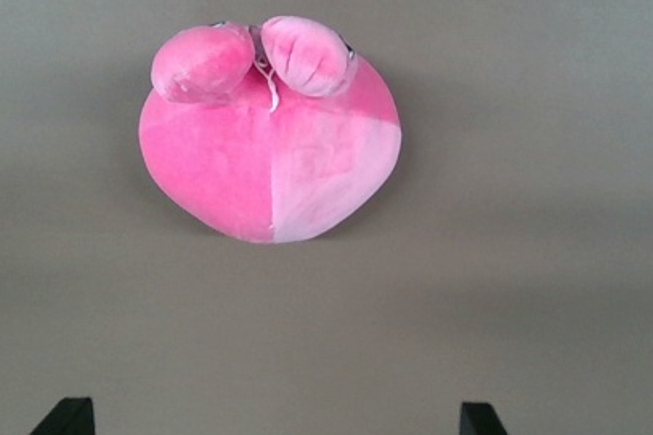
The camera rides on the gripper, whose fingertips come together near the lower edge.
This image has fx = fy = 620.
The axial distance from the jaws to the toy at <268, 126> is 0.213m.
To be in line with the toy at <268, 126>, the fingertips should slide 0.020m left.
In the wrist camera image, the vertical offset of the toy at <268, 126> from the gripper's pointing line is 0.074m up.
